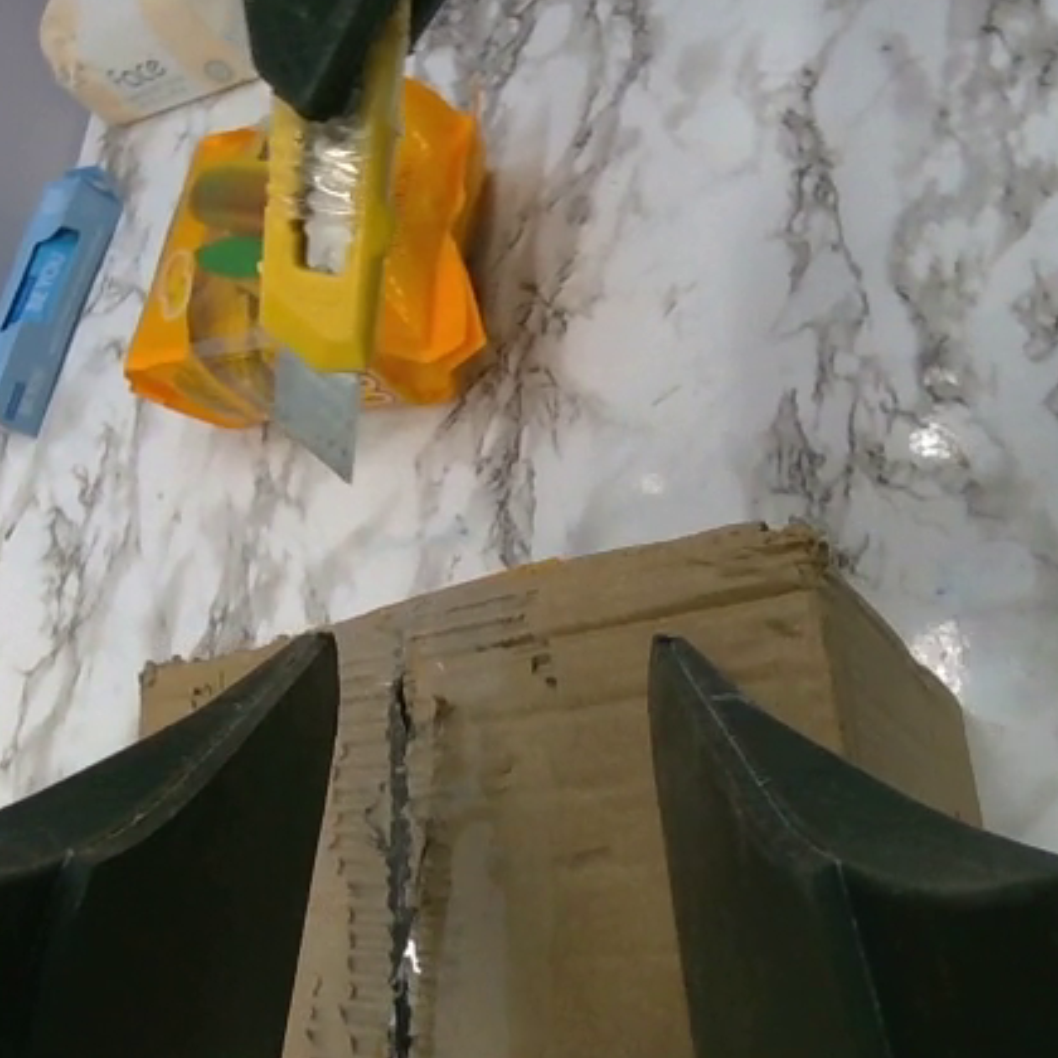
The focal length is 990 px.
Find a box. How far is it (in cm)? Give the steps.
Pixel: (64, 240)
Endpoints: (6, 284), (81, 313)
Apparent size = sqrt((81 - 6)**2 + (313 - 284)**2) = 80 px
Physical size ~ 4.9 cm
Distance = focal length * physical size / apparent size = 990 * 4.9 / 80 = 60.6 cm
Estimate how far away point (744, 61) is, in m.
0.412
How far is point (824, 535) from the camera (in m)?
0.335
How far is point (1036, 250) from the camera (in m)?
0.328
